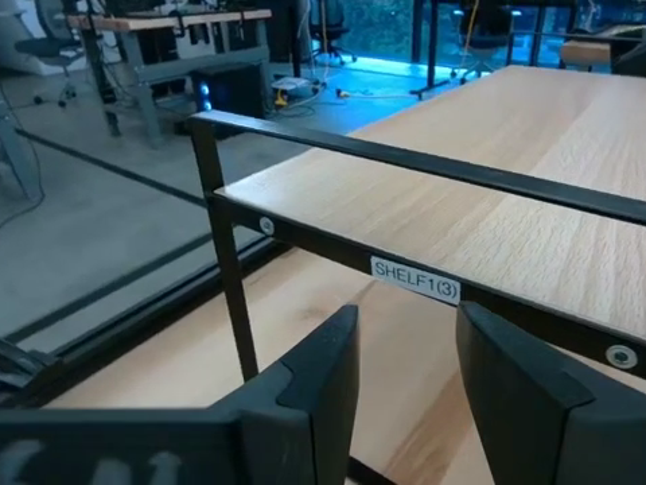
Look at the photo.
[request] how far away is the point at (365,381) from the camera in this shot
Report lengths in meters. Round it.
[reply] 0.28 m
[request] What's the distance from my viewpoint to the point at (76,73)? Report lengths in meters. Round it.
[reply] 4.30 m
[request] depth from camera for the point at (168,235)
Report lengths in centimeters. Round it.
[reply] 212 cm
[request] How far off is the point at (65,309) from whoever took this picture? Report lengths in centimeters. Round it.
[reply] 167 cm
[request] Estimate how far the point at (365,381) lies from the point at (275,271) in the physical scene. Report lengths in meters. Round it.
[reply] 0.15 m
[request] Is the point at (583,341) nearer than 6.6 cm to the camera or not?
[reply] no
